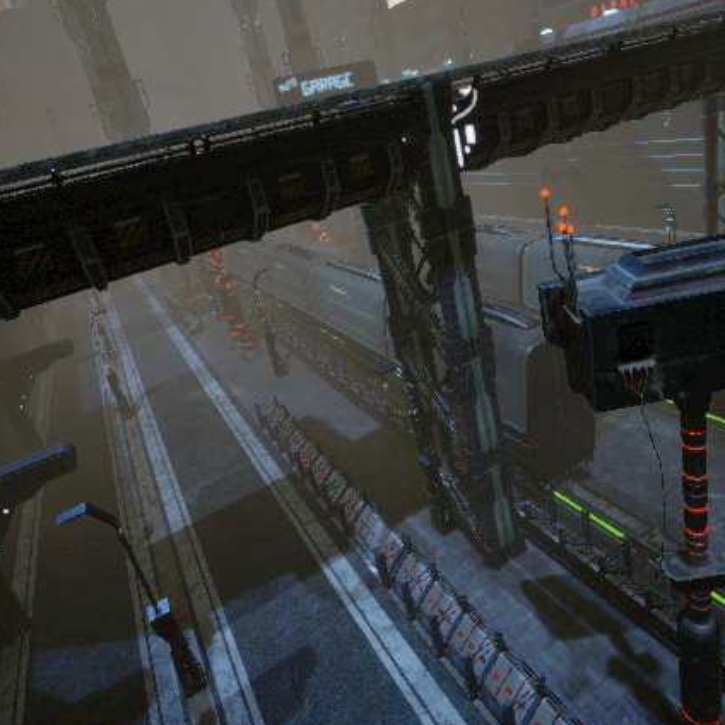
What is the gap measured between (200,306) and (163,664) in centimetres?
3334

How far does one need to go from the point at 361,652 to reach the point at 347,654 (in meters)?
0.34

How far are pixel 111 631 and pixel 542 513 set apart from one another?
12605 mm

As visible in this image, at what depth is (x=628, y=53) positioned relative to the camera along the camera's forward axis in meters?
11.3

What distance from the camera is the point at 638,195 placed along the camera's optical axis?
3627 cm

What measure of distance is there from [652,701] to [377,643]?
593 centimetres

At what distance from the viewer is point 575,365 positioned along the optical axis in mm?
6769

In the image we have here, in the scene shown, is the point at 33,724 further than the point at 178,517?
No

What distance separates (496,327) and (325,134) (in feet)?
38.1

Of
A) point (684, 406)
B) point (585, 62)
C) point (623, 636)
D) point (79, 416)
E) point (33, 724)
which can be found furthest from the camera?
point (79, 416)

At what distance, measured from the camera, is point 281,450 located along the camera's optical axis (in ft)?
73.0

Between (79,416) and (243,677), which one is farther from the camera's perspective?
(79,416)

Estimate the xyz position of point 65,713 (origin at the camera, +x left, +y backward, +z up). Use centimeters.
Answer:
(717, -1436, -840)

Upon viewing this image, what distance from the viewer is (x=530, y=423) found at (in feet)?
52.7

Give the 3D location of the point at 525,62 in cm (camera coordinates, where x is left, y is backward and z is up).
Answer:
(-474, -1494, 873)

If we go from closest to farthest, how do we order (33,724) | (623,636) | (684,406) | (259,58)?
1. (684,406)
2. (623,636)
3. (33,724)
4. (259,58)

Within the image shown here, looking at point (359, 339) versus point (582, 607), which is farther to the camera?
point (359, 339)

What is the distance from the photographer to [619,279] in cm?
605

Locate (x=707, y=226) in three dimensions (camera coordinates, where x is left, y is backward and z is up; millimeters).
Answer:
(-12755, -19532, 5092)

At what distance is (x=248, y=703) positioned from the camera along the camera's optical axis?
13.4m

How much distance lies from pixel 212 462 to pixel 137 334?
2270cm

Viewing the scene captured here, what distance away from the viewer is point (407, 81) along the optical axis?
8.26 metres

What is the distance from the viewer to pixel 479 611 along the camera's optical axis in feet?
45.9
